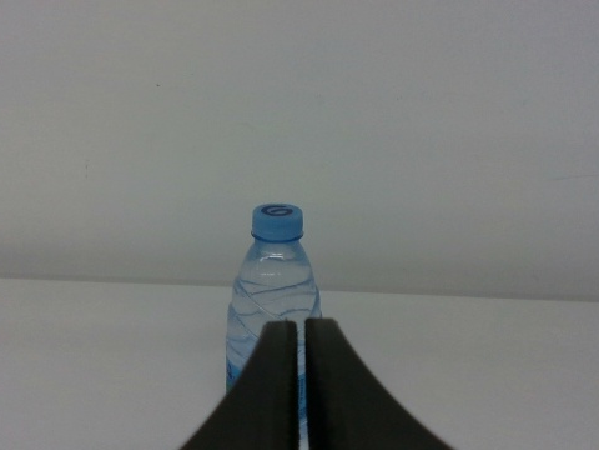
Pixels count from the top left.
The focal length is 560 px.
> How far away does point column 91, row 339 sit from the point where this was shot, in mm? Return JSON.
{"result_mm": 495}
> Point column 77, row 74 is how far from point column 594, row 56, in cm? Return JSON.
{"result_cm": 51.6}
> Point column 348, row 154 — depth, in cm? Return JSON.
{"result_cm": 60.3}
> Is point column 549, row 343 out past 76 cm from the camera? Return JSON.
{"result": false}
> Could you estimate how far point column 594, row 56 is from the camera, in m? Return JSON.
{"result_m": 0.569}
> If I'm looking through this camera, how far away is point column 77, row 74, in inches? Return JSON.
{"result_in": 22.5}
